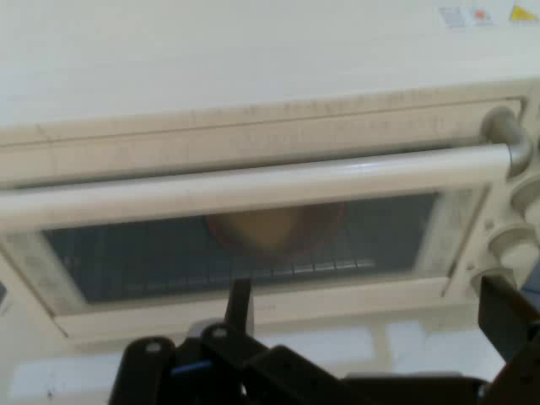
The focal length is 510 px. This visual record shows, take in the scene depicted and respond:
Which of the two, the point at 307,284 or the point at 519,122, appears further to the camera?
the point at 307,284

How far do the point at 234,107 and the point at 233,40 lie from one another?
0.228ft

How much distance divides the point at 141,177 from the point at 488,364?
0.390 meters

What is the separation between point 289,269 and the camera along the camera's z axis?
0.515 meters

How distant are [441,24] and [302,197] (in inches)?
6.56

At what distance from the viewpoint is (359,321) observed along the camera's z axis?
556 millimetres

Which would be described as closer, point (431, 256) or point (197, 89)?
point (197, 89)

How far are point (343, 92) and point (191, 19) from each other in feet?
0.458

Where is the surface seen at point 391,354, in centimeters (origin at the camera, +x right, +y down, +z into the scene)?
(12.4, 15.8, 53.0)

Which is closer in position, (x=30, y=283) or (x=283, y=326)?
(x=30, y=283)

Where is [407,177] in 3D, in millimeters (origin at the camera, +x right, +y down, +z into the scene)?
(90, -16, 336)

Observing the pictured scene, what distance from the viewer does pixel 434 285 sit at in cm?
51.6

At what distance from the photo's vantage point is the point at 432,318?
0.553m

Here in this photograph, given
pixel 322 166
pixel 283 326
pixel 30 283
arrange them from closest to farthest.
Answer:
pixel 322 166 < pixel 30 283 < pixel 283 326

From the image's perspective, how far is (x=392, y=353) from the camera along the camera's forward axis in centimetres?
53.1

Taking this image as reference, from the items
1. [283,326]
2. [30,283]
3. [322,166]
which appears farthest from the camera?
[283,326]

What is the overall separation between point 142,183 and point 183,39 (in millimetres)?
119

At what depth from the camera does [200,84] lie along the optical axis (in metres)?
0.341

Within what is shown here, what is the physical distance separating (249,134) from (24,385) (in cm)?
37.8

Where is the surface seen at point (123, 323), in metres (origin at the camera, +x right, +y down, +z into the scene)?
(-0.155, 0.129, 0.543)

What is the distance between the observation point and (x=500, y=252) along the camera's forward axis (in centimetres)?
43.9

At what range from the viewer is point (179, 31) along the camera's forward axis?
0.381 meters

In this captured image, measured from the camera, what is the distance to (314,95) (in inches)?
13.00
